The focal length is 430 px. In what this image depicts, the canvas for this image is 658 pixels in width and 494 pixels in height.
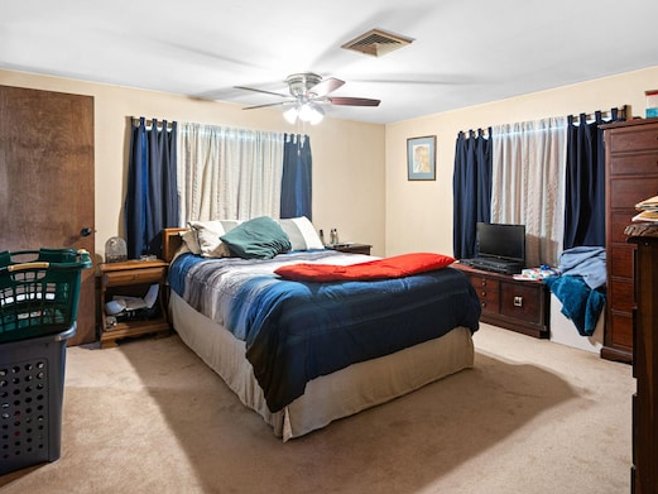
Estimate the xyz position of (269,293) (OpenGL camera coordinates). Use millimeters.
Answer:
(-346, -270, -2454)

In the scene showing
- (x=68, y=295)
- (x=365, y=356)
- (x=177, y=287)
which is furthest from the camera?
(x=177, y=287)

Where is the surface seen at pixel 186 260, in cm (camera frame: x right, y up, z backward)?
(-129, -12, -379)

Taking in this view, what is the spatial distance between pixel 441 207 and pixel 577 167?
1.66m

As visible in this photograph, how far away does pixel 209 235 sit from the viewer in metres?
3.99

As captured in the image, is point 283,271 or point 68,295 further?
point 283,271

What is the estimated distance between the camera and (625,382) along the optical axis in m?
3.07

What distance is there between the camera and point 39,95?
133 inches

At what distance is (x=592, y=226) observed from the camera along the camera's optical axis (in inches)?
160

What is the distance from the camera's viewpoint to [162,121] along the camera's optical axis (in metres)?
4.19

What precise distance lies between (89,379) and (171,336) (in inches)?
40.0

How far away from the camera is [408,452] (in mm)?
2194

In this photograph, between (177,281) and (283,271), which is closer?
(283,271)

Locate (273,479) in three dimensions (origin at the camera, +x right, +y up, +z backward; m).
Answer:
(-0.26, -1.07, -1.97)

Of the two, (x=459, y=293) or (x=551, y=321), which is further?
(x=551, y=321)

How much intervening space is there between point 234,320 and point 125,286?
192 centimetres

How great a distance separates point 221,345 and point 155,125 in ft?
7.93

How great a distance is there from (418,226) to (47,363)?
4623 mm

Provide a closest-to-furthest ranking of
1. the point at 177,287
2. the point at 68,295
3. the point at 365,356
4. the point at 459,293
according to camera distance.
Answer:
the point at 68,295 → the point at 365,356 → the point at 459,293 → the point at 177,287

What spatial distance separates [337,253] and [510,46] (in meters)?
2.26

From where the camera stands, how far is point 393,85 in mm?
4048

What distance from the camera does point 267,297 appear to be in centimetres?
243

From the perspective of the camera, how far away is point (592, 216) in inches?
160
